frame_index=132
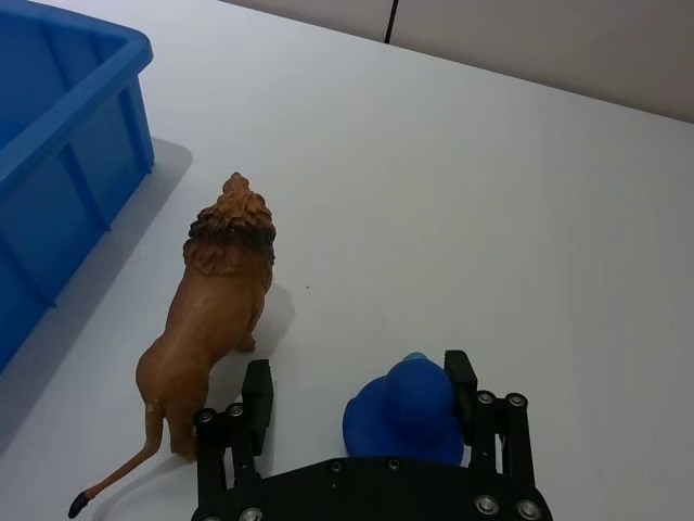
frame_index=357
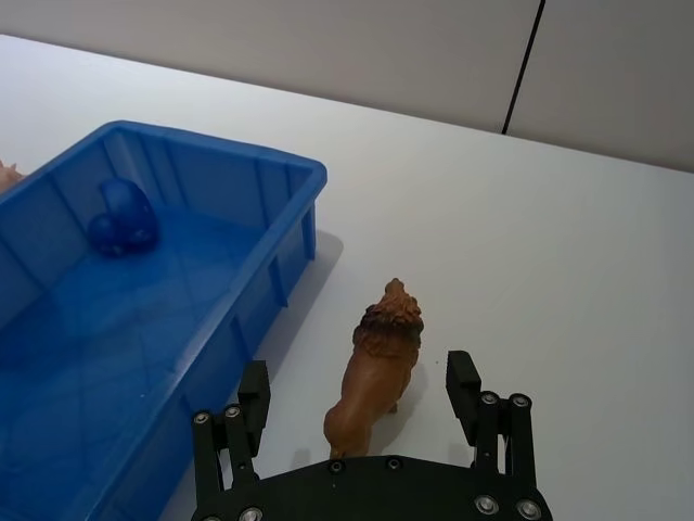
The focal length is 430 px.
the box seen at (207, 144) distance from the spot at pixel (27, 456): 0.210 m
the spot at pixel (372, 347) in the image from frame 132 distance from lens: 0.205 m
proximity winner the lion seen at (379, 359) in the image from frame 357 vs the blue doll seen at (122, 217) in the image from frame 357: the lion
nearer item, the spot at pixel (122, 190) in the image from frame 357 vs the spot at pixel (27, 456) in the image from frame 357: the spot at pixel (27, 456) in the image from frame 357
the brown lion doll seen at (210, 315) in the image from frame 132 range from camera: 0.148 m
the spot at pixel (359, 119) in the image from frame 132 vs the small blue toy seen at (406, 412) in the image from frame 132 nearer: the small blue toy seen at (406, 412) in the image from frame 132
